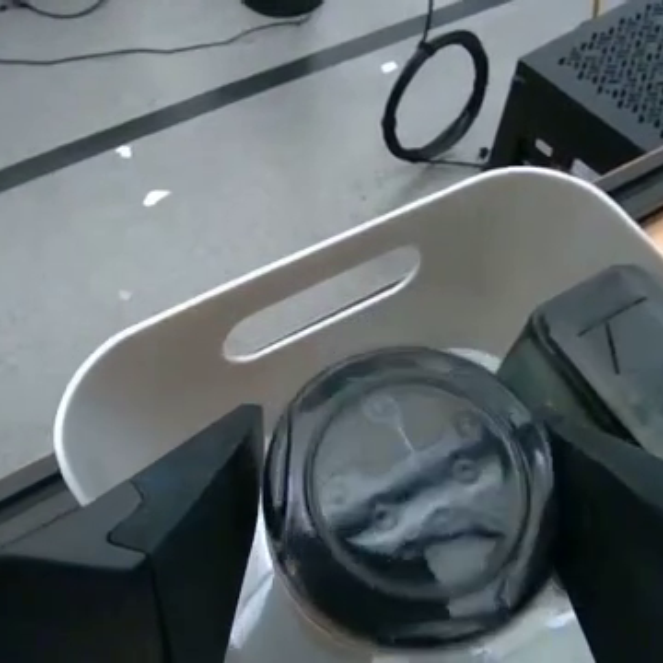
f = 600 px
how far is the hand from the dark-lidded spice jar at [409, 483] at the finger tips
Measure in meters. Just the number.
0.031

